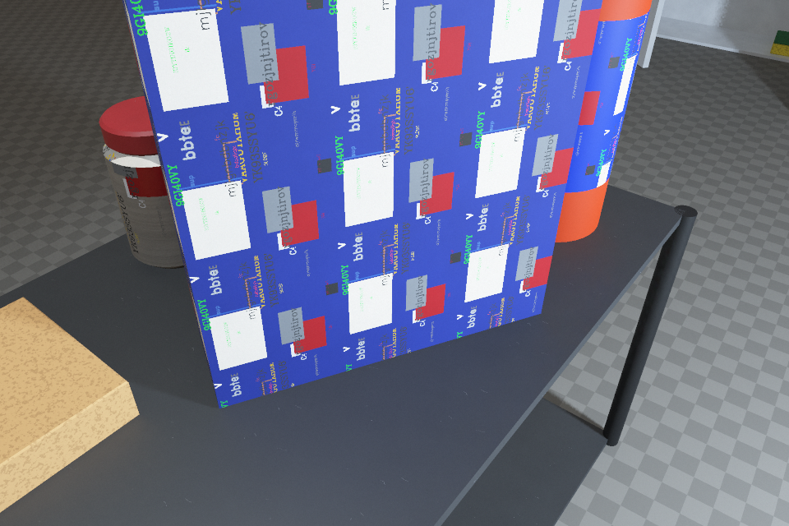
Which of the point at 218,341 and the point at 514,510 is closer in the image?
the point at 218,341

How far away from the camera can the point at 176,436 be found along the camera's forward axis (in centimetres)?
31.5

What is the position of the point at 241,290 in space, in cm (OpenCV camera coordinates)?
(-6.9, 1.2, 29.2)

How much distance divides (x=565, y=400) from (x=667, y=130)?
2.410ft

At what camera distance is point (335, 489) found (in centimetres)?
29.3

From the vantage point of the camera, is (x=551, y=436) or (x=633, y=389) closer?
(x=633, y=389)

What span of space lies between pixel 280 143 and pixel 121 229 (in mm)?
756

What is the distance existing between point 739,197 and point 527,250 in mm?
823

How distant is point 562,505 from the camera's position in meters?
0.579

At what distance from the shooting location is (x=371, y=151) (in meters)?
0.278

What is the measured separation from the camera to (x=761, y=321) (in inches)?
31.07

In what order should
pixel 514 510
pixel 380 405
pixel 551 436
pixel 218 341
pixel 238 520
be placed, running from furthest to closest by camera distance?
pixel 551 436 > pixel 514 510 > pixel 380 405 > pixel 218 341 > pixel 238 520

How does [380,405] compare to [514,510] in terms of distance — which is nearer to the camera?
[380,405]

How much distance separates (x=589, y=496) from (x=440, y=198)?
0.409 meters

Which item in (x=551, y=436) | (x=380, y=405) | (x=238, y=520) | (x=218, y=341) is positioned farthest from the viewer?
(x=551, y=436)

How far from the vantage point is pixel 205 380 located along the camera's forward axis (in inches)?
13.58

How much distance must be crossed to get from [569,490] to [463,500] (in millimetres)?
99

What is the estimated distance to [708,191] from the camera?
1036 millimetres

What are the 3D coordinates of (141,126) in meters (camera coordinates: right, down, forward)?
(-0.143, -0.077, 0.366)

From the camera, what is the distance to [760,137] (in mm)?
1191

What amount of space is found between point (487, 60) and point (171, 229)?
0.224 metres

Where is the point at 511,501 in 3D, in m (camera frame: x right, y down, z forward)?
(0.105, 0.214, 0.581)

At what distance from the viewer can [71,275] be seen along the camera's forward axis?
41.4cm
